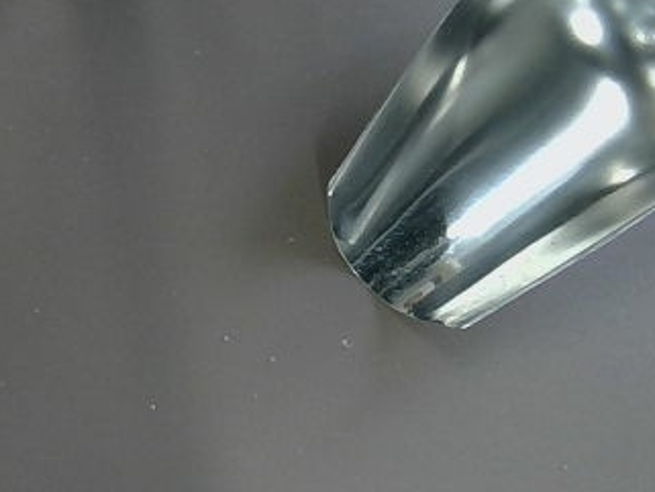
<question>Estimate the true distance between the surface at x=476, y=96 and the surface at x=176, y=395. Report lengths in cm. No need to be exact. Just the number.</question>
<answer>15</answer>
<question>depth from camera for the polished steel scoop at x=539, y=113
Report lengths in cm. No need to be exact. Just the number.</question>
<answer>33</answer>
<question>what depth is the surface at x=398, y=282 at
Report lengths in cm. No need to be exact. Just the number.</question>
<answer>34</answer>
<question>How far away does the surface at x=335, y=372 sit from the point where this was shot? Report lengths in cm. No need to be exact. Just the number.</question>
<answer>35</answer>
<question>Estimate depth: the surface at x=68, y=19. Report lengths in cm. No need to be exact. Just the number.</question>
<answer>35</answer>
<question>What's the distance from my viewpoint to the surface at x=627, y=168? Report lengths in cm. No need to be exact. Just the number.</question>
<answer>33</answer>
<question>How far off is the surface at x=474, y=117 from whoever took this picture? Report lengths in cm. No need to be exact. Just the number.</question>
<answer>33</answer>
<question>Find the depth of the surface at x=476, y=96. Report lengths in cm. No need to be exact. Just the number.</question>
<answer>33</answer>
